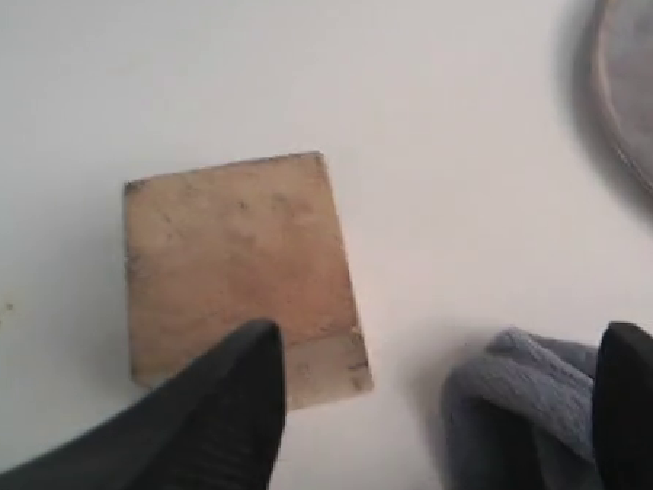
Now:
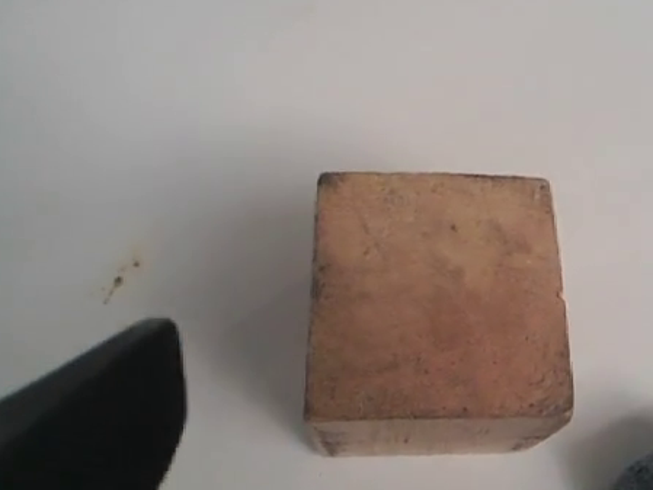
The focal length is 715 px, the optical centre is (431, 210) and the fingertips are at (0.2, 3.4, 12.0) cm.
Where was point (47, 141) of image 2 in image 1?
out of view
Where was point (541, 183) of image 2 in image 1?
[316, 155]
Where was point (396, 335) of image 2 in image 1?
[202, 298]
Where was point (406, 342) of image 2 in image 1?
[211, 302]
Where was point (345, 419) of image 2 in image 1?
[167, 371]
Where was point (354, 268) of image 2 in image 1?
[159, 253]
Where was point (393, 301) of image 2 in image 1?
[196, 273]
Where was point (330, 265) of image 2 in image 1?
[140, 255]
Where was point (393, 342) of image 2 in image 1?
[200, 304]
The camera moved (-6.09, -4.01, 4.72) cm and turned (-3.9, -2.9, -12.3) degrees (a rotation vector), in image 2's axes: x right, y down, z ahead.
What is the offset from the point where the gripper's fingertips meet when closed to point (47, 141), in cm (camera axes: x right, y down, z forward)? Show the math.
Same point in image 1: out of view, so can't triangulate
Estimated depth ≈ 31.5 cm
Right of the camera ≈ -16.7 cm
Down from the camera ≈ -3.0 cm
From the fingertips = (right, down, depth) - fingertips = (-16.7, -3.0, 31.5) - (0.2, 3.4, 12.0) = (-16.9, -6.4, 19.5) cm
Would closing now pinch that exact spot? no
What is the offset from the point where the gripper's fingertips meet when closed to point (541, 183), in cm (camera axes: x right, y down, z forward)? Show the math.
Same point in image 1: (316, 155)
Lens distortion: small
Without the rotation = (316, 155) rotated by (3.9, 2.9, 12.3) degrees = (371, 87)
Disparity in x = 371 - 541 = -170 px
Pixels from centre = 371 - 431 = -60 px
Depth = (focal length * move right - pixels from centre * move ahead) / disparity = (715 * (-6.09) - (-60) * 4.72) / (-170) = (-4354.35 - (-283.2)) / (-170) = -4071.15 / (-170) = 23.9 cm
Right of the camera = (x - centre x) * depth / focal length = (541 - 431) * 23.9 / 715 = 3.7 cm
Down from the camera = (y - centre y) * depth / focal length = (183 - 210) * 23.9 / 715 = -0.9 cm
From the fingertips = (right, down, depth) - fingertips = (3.7, -0.9, 23.9) - (0.2, 3.4, 12.0) = (3.5, -4.3, 11.9) cm
Would closing now pinch that exact spot? no
